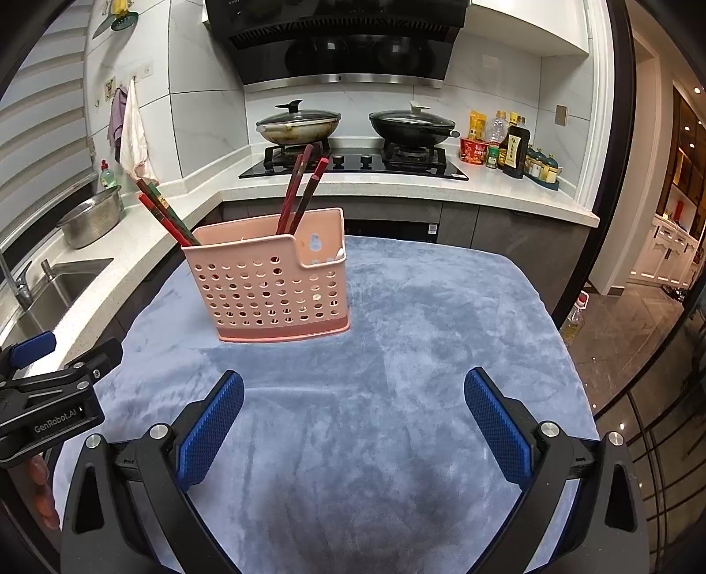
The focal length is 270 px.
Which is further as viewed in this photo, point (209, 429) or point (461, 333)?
point (461, 333)

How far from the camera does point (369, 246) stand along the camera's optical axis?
1.735 ft

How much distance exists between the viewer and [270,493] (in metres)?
0.20

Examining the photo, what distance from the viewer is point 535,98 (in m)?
0.87

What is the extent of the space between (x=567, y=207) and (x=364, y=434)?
0.97 meters

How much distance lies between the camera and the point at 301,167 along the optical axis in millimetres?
283

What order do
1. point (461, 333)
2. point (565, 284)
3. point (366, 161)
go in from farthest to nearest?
point (565, 284) → point (366, 161) → point (461, 333)

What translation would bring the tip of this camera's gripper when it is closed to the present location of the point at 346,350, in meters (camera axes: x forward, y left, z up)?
(0.201, 0.011, -0.029)

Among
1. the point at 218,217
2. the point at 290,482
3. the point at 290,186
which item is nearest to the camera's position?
the point at 290,482

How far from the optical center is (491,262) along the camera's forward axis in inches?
19.24

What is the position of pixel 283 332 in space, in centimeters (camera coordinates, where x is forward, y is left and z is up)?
(34.1, 9.2, -4.6)

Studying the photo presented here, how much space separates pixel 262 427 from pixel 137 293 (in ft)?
1.40

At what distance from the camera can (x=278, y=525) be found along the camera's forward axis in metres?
0.17

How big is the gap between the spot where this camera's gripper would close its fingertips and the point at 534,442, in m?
0.09

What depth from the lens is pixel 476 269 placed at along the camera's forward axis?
0.47m

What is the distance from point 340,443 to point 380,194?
2.165ft

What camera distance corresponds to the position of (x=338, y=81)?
91.1 centimetres

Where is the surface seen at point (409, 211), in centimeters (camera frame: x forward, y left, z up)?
(77.3, -16.2, 25.1)

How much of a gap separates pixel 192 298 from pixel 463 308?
0.44 meters

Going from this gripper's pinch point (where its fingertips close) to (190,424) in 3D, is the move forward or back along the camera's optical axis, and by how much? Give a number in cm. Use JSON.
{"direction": "back", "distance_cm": 6.1}

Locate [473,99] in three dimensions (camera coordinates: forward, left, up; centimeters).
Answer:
(95.0, -55.8, 92.6)

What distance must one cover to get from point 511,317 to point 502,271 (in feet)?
0.45

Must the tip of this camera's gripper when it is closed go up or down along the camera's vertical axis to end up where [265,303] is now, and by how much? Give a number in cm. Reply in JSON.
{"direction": "up", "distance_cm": 2.9}

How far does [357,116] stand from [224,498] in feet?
4.45

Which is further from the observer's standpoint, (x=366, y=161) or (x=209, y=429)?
(x=366, y=161)

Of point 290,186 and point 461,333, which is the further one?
point 461,333

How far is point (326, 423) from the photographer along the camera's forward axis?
10.01 inches
